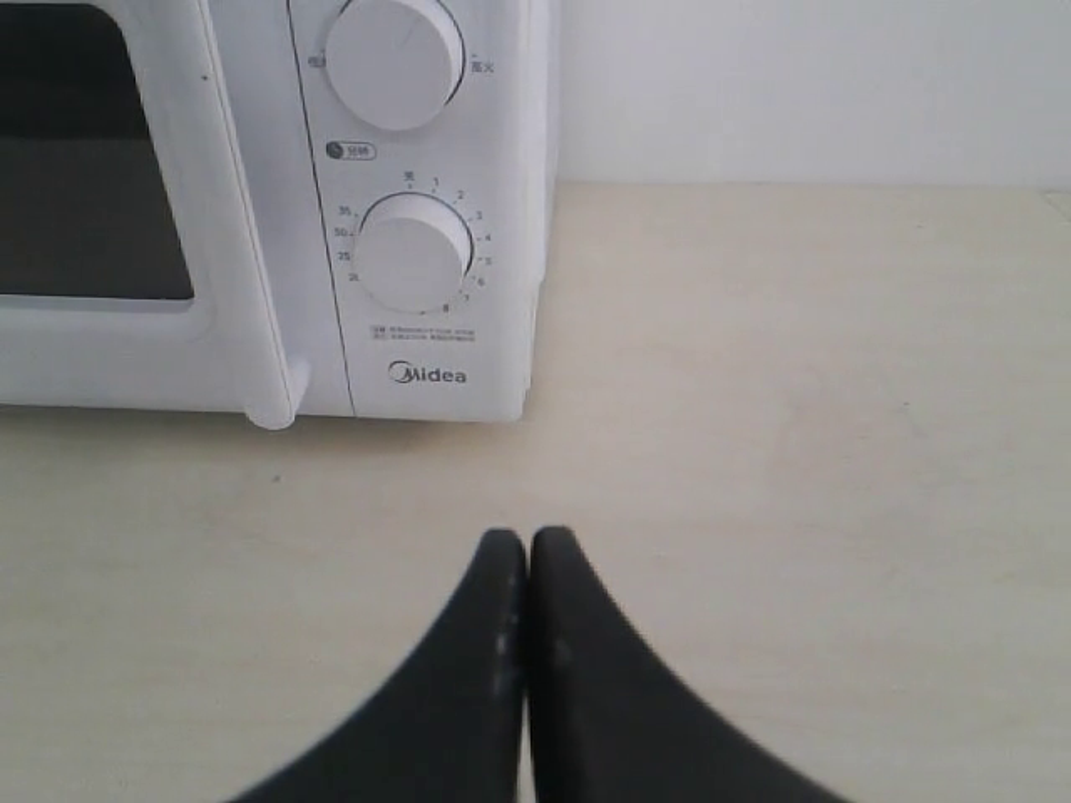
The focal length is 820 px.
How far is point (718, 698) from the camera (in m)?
0.30
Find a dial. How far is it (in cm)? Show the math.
Position in the image: (414, 253)
Edge pixels: (389, 308), (435, 199)
Size in the image = √((435 − 389)² + (308 − 199)²) = 118 px
Actual size ≈ 5.0 cm
Depth = focal length × actual size / size in the image = 820 × 5.0 / 118 = 34.7 cm
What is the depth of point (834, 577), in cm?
34.6
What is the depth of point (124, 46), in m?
0.30
